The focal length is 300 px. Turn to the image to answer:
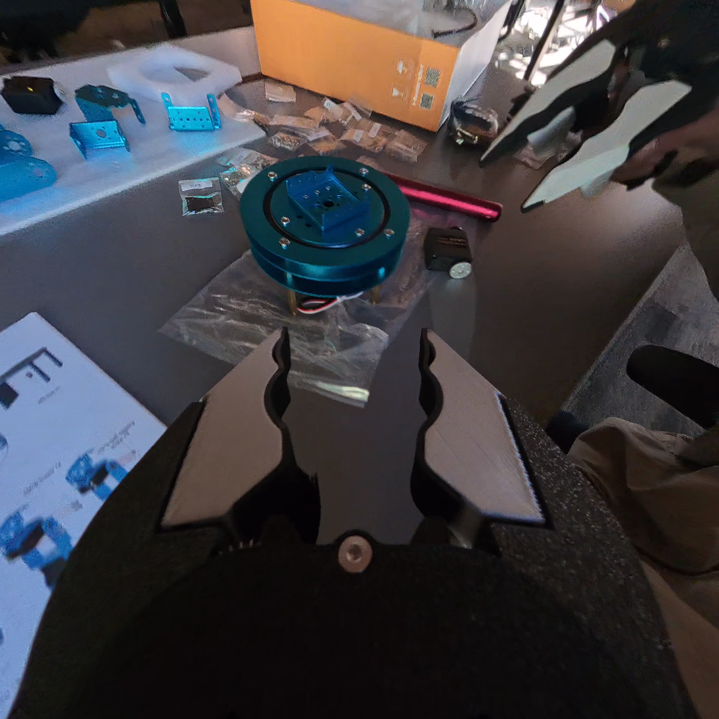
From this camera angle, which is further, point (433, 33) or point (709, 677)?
point (433, 33)

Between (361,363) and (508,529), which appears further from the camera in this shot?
(361,363)

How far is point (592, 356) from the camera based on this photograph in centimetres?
27.2

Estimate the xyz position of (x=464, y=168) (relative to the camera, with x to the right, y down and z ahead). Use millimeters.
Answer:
(136, -247, 391)

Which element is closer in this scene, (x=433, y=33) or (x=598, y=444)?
(x=598, y=444)

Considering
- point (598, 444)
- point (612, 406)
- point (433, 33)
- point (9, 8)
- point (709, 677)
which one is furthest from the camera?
point (612, 406)

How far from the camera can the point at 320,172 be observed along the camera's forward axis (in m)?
0.233

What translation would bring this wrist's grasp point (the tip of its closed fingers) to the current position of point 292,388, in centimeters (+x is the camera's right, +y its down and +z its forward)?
(-5.0, 3.6, 7.5)

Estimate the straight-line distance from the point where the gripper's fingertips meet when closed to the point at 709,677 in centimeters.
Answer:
26.0

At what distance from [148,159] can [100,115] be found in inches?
2.99

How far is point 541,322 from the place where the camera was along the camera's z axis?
0.284 metres

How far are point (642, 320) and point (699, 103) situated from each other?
5.139 feet

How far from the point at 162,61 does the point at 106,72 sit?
0.242 feet

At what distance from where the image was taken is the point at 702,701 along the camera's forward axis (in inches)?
6.22

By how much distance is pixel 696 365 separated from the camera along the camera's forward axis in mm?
375

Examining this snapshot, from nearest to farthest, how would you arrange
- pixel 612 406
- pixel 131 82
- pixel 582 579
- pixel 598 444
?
pixel 582 579 → pixel 598 444 → pixel 131 82 → pixel 612 406

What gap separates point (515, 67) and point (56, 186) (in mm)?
3552

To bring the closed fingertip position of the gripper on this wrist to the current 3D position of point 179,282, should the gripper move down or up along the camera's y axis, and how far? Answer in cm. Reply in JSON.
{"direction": "up", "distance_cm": 5.2}

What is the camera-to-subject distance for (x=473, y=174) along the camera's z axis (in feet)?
1.266

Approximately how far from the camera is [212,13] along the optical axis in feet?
8.185

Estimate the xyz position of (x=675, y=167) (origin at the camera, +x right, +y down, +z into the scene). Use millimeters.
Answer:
(292, -177, 278)

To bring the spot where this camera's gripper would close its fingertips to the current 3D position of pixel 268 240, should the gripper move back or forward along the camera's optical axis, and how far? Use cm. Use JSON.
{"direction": "forward", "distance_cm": 4.2}

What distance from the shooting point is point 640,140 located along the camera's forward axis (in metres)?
0.192

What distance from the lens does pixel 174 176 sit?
0.326 m

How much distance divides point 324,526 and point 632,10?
1.318 feet

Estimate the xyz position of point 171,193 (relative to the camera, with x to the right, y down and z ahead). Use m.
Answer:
(-0.195, -0.173, 0.313)

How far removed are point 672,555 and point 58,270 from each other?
52.1 centimetres
